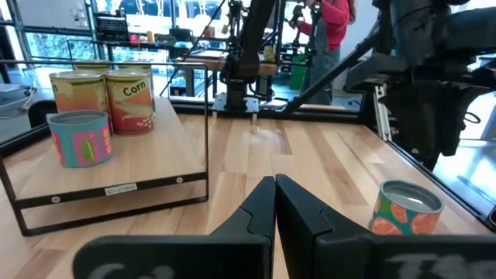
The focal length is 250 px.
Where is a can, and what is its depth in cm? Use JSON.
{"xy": [128, 80], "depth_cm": 38.6}
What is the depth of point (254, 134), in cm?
57.7
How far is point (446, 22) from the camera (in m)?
0.25
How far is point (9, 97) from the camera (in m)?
3.12
